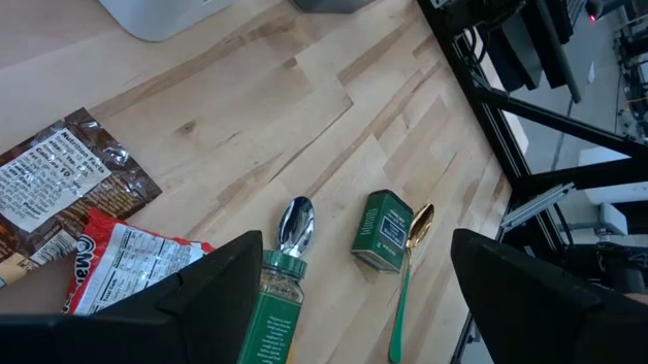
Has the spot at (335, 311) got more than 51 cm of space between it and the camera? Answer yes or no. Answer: no
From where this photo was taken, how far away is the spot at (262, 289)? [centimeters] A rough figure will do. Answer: About 26 cm from the camera.
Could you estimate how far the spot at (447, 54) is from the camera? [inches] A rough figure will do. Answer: Roughly 24 in from the viewpoint.
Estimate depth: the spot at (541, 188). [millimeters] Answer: Close to 649 mm.
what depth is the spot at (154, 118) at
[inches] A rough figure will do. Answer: I'd estimate 11 in.
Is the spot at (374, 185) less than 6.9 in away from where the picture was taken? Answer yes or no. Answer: no
